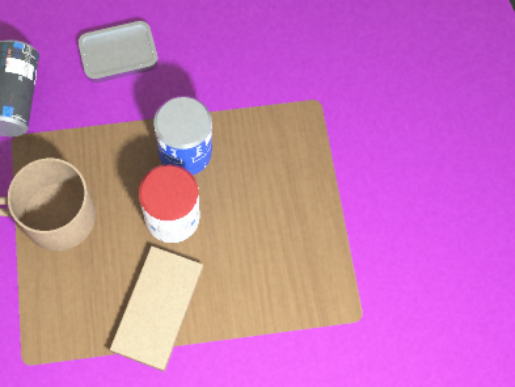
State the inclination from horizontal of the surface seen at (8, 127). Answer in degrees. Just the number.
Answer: 89
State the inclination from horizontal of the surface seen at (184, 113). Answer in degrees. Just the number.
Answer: 0
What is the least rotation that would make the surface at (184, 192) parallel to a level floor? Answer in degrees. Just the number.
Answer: 0
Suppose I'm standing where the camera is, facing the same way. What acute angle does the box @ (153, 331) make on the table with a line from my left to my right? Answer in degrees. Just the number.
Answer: 71
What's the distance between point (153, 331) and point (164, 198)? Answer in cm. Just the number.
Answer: 17.1
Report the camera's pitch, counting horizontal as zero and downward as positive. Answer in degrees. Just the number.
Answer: 71
